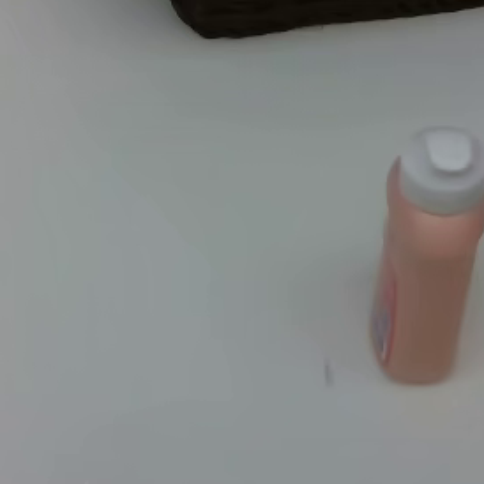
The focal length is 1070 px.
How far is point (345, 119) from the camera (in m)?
0.523
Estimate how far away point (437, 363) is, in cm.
40.6
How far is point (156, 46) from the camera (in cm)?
56.3
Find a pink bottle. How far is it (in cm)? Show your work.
Pixel: (438, 181)
Opposite edges: (385, 250), (474, 261)
Size in pixels = √((474 − 385)² + (261 − 250)²) = 90 px
True size ≈ 3.0 cm
Distance from the camera = focal length × true size / size in pixels = 1070 × 3.0 / 90 = 35.7 cm
